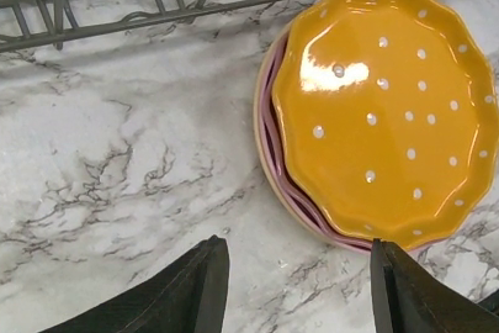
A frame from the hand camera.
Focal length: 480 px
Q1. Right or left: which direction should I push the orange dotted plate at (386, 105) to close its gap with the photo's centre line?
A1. left

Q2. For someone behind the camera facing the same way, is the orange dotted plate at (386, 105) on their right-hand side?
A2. yes

